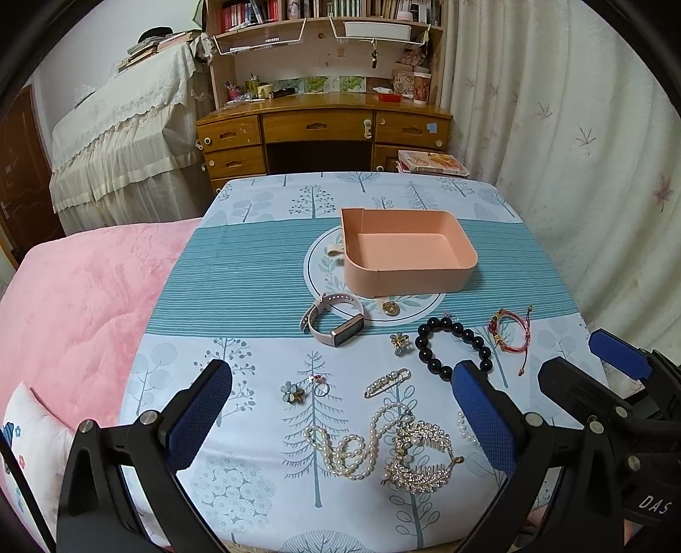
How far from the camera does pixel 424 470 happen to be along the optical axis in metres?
0.19

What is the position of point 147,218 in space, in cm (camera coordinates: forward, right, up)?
(120.5, -113.7, 41.4)

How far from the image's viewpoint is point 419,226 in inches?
15.60

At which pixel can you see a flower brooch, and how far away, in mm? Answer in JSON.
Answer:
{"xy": [400, 343], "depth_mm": 273}

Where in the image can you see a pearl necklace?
[353, 447]

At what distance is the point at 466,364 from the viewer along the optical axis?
0.10 metres

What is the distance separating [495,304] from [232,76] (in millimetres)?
1703

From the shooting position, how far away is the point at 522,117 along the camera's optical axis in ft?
1.52

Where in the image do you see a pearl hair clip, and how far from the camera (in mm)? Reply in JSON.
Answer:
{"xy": [387, 382], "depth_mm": 254}

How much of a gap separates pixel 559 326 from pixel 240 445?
438mm

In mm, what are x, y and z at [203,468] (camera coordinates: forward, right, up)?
(189, -135, -179)

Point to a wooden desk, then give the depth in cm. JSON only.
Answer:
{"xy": [324, 132], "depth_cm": 99.7}

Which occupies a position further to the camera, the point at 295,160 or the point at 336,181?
the point at 295,160

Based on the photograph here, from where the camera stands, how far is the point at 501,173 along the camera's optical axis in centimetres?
63.0

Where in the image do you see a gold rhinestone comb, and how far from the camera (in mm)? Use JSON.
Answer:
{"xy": [422, 457], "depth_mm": 200}

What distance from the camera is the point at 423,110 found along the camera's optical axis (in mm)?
900

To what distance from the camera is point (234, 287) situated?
340 mm

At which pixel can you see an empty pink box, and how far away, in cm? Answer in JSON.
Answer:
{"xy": [404, 251], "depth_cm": 38.0}

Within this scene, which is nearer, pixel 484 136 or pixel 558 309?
pixel 558 309

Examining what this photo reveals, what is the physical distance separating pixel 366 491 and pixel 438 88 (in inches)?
59.31

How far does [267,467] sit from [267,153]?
1.24 m

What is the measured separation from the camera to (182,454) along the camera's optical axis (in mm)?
61

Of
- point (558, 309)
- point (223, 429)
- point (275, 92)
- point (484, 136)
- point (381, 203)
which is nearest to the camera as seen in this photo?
point (223, 429)
